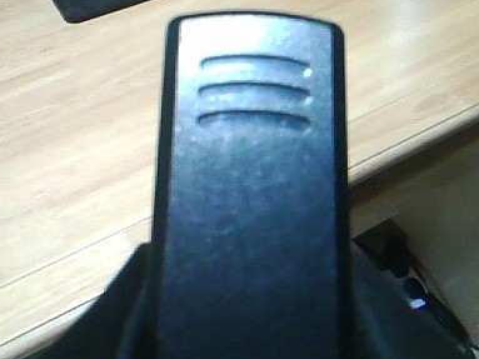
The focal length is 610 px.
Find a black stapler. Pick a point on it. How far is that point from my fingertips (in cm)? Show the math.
Where the fingertips would meet: pixel (243, 282), depth: about 12.0 cm
Black stapler: pixel (250, 170), depth: about 9.9 cm
Ahead = object depth - fingertip depth = 9.9 - 12.0 = -2.1 cm
Right of the fingertips: about 0.1 cm
Down from the fingertips: about -2.3 cm
Total distance = sqrt(ahead^2 + right^2 + down^2) = sqrt((-2.1)^2 + 0.1^2 + (-2.3)^2) = 3.1 cm
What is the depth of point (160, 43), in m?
0.59
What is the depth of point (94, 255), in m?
0.42
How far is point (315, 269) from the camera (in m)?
0.10
